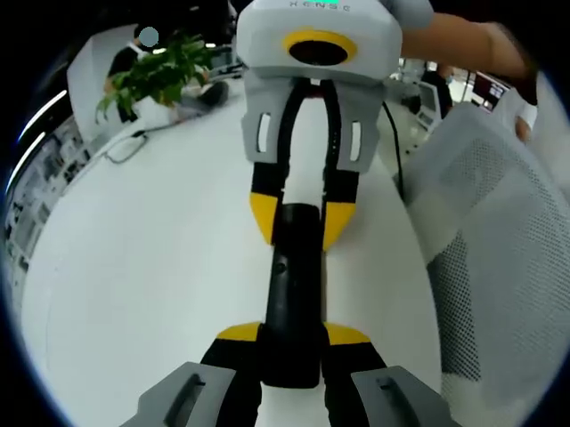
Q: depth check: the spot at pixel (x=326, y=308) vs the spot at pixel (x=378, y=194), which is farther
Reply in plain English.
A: The spot at pixel (x=378, y=194).
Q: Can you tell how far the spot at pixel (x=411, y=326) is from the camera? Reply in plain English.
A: That's 11.6 centimetres.
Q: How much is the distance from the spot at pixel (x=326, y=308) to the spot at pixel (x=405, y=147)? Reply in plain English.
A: Approximately 228.1 centimetres.
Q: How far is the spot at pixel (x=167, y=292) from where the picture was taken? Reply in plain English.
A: Depth: 13.6 centimetres.
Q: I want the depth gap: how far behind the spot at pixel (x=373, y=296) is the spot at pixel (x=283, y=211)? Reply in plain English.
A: Depth difference is 2.6 centimetres.
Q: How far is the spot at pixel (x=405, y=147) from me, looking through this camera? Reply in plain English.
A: The camera is 174.6 centimetres from the spot at pixel (x=405, y=147).
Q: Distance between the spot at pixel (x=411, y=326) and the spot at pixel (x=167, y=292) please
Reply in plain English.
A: Around 21.1 centimetres.
